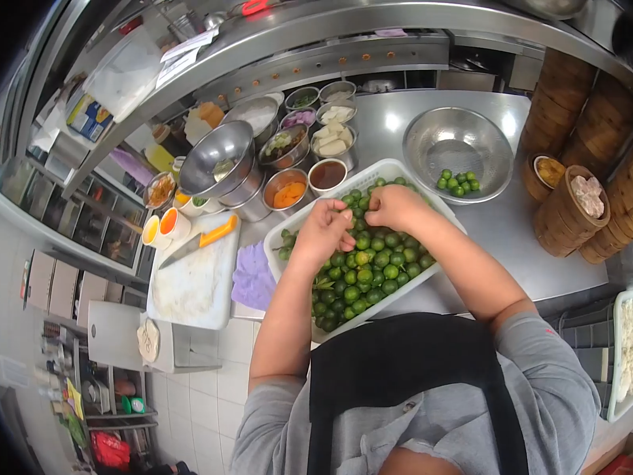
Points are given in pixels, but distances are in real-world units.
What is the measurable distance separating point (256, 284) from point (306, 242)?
0.312 metres

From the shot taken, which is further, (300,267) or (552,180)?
(552,180)

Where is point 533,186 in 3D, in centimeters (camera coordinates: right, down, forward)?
(54.8, -14.0, 42.9)

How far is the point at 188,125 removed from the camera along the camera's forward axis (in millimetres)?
634

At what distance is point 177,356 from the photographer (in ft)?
5.192

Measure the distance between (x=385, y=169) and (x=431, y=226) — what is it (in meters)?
0.231

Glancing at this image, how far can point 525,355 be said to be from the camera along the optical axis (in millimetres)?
157

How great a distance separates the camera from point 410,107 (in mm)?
1487

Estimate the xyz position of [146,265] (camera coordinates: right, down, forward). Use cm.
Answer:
(-115.9, 17.6, 135.3)

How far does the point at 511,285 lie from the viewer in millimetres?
270

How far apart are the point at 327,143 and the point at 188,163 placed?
364 millimetres

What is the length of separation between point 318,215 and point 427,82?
2.020 metres

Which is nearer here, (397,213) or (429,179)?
(397,213)

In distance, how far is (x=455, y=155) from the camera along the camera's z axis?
51.2cm

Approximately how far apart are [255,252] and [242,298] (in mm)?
125

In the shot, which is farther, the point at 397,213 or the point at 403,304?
the point at 403,304

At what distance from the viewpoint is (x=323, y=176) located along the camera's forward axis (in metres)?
0.687

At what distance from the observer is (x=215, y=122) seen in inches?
25.78

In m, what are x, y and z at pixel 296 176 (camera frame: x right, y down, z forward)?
(-0.054, -0.159, 0.623)

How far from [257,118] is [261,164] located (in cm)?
19.0

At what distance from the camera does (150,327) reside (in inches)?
45.99
